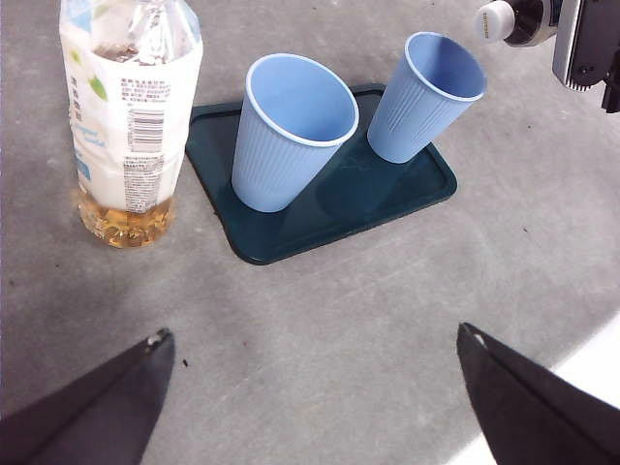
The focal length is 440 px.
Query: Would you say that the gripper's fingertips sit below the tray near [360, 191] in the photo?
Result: yes
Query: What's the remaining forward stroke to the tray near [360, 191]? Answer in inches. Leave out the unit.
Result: 12.3
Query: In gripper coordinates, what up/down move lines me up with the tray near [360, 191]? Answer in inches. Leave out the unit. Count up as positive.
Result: -1.6
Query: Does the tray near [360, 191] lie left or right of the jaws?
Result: right
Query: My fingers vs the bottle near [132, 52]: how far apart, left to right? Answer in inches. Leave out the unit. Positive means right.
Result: -3.2
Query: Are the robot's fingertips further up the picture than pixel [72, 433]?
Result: yes
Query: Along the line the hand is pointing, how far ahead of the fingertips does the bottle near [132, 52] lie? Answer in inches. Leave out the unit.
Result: 4.0
